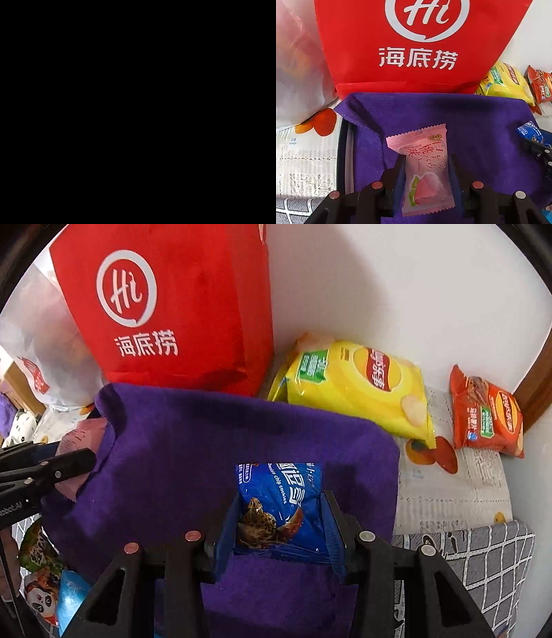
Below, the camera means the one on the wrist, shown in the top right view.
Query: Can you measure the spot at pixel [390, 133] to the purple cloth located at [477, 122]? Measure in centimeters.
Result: Just about 13.9 cm.
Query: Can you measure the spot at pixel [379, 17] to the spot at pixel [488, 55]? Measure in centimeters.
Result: Just about 14.0 cm.
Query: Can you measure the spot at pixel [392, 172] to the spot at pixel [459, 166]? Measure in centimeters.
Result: Just about 4.5 cm.
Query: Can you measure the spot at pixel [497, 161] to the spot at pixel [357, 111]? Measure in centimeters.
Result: Just about 21.4 cm.
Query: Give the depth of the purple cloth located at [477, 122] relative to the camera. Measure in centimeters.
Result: Around 22.3 cm.
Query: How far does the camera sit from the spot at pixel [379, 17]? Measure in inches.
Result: Maybe 4.6 in.
